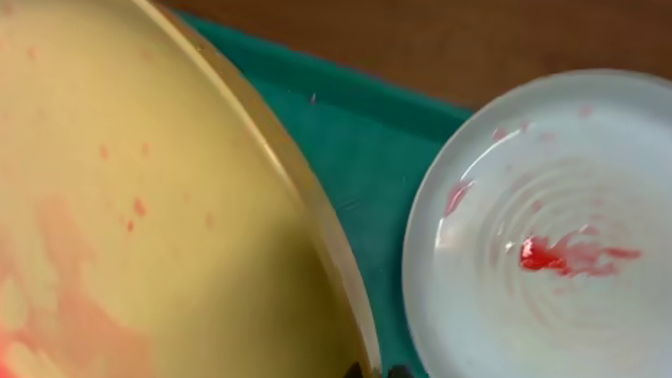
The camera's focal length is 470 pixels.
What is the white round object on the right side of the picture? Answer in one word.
Plate
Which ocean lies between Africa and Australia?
The Indian Ocean lies between Africa and Australia.
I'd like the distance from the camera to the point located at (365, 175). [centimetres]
24.4
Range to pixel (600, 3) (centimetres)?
26.7
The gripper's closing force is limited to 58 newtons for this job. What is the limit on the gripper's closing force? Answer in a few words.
58 newtons
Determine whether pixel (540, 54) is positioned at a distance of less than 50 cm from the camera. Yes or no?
Yes
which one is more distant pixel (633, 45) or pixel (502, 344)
pixel (633, 45)
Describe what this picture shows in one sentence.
A yellowish round dish and a white plate, both with red smears on them, are seen close up with a green tray on a brown surface.
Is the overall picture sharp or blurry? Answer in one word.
Blurry
